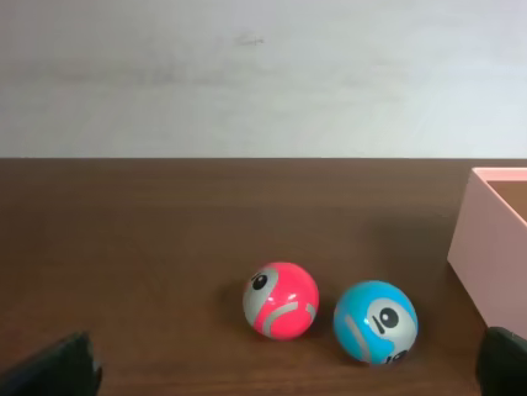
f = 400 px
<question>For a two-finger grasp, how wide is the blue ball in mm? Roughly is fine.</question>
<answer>around 57 mm</answer>
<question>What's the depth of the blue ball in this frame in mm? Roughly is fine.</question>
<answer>around 266 mm</answer>
